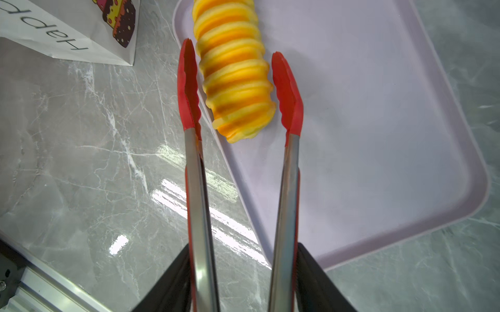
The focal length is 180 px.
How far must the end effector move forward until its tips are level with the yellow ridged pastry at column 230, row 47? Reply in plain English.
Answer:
I'd say 11.2 cm.
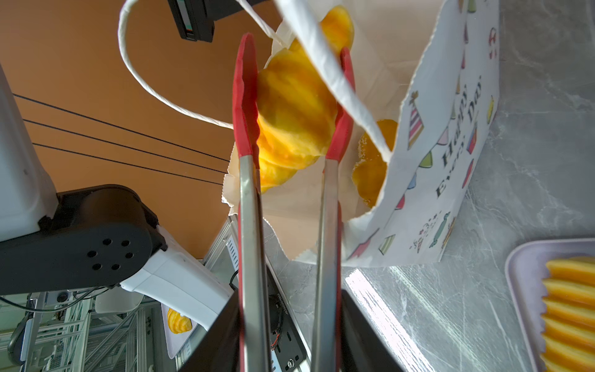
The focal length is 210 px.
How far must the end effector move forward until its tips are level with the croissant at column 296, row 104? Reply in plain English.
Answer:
I'd say 5.4 cm.
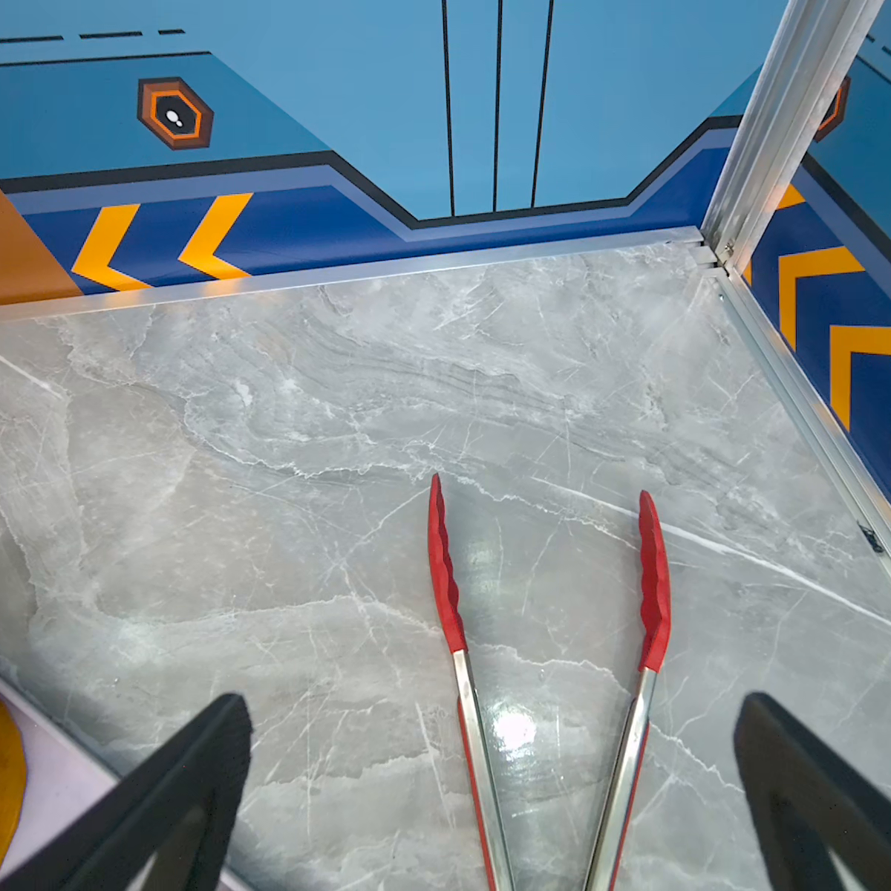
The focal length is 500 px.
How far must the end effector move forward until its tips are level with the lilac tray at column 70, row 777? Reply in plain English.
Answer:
I'd say 7.7 cm.
